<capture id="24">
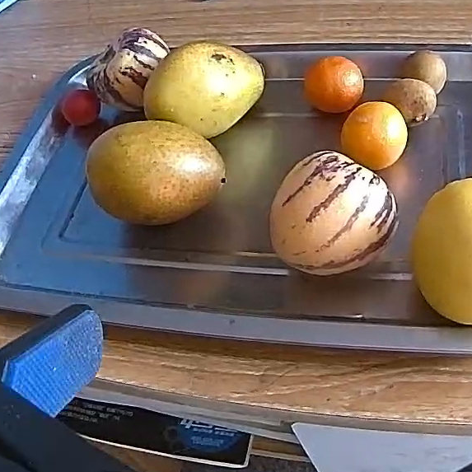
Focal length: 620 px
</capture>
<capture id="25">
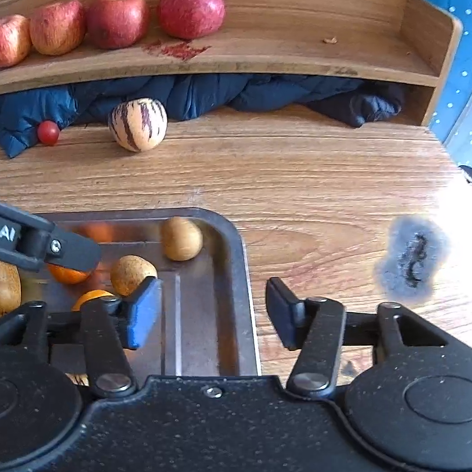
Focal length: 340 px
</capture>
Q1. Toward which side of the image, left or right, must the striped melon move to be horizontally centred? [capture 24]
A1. left

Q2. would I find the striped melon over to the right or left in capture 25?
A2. left

